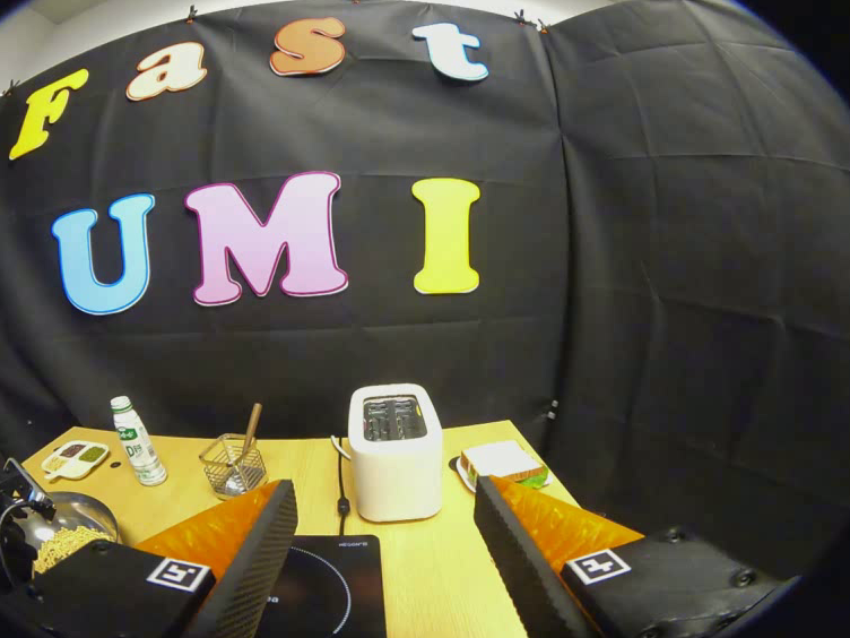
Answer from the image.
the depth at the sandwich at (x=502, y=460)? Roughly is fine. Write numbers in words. Four hundred ninety-two millimetres
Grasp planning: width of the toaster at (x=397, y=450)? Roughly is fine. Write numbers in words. One hundred fourteen millimetres
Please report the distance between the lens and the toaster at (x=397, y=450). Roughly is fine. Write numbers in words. Four hundred four millimetres
